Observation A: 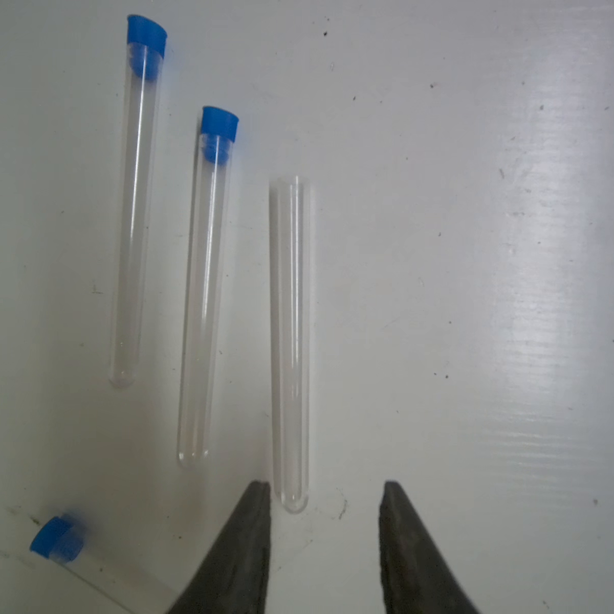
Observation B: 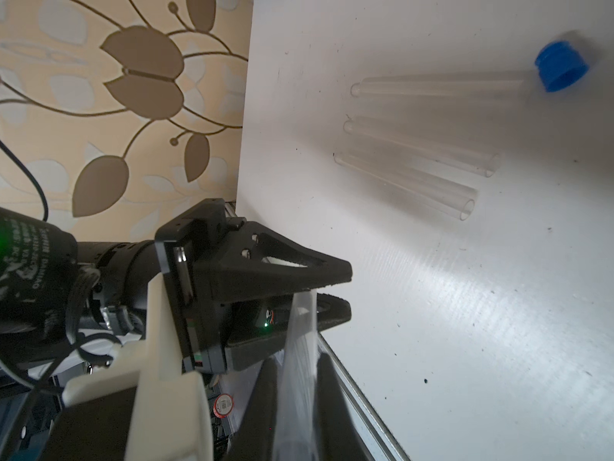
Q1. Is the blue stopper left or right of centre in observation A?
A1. left

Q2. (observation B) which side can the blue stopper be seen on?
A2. right

